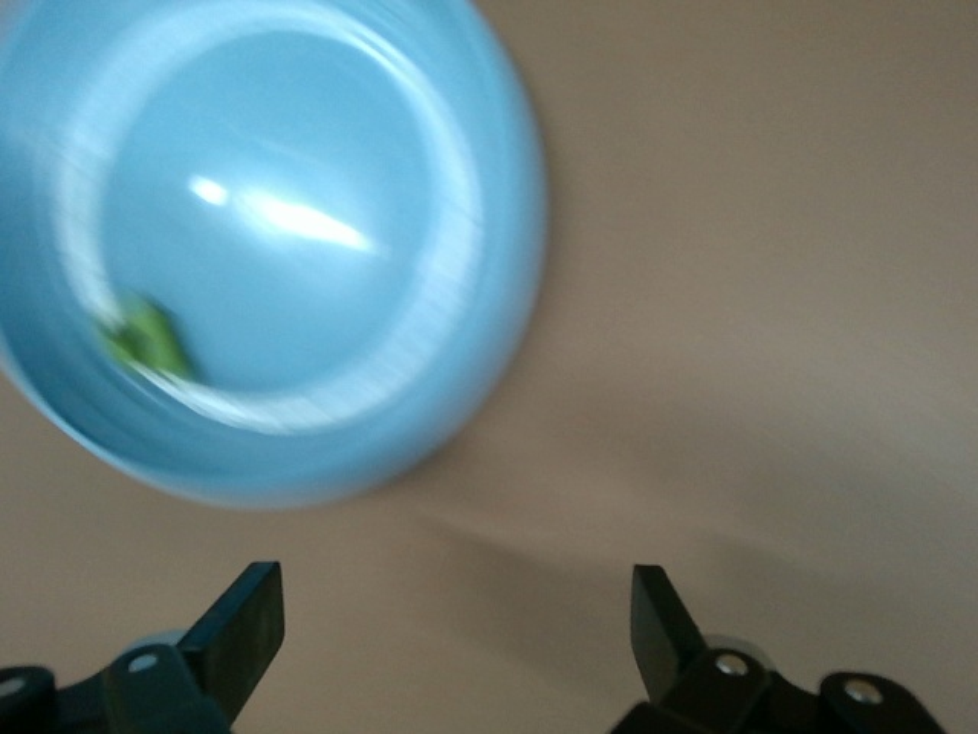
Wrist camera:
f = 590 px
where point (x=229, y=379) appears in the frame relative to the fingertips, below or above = above
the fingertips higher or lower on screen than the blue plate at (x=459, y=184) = lower
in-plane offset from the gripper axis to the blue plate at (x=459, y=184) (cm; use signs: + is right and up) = [-0.1, 12.2]
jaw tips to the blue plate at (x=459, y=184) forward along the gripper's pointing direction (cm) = 4.5
